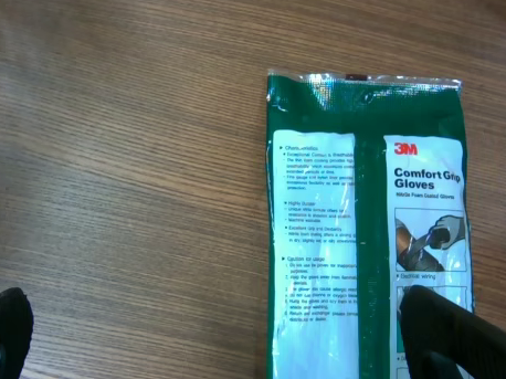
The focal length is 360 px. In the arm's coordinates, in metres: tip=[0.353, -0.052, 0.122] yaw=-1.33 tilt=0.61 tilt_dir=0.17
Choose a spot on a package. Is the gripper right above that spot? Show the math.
Package: at (370, 231)
Going straight down, the gripper lands at: (206, 265)
Gap right in the picture ≈ 0.100 m
Gap up in the picture ≈ 0.022 m
Picture right, in the arm's axes = (cos(yaw), sin(yaw)) = (cos(-1.33), sin(-1.33)) = (0.238, -0.971)
Picture up, in the arm's axes = (-sin(yaw), cos(yaw)) = (0.971, 0.238)
Move = gap right × picture right + gap up × picture up = 0.100 × (0.238, -0.971) + 0.022 × (0.971, 0.238) = (0.045, -0.092) m
New position = tip + move = (0.353, -0.052) + (0.045, -0.092) = (0.398, -0.144) m
Length of the move = √(0.045² + (-0.092)²) = 0.102 m
Lined up (within 0.02 m)? 0.102 ≥ 0.02, so no
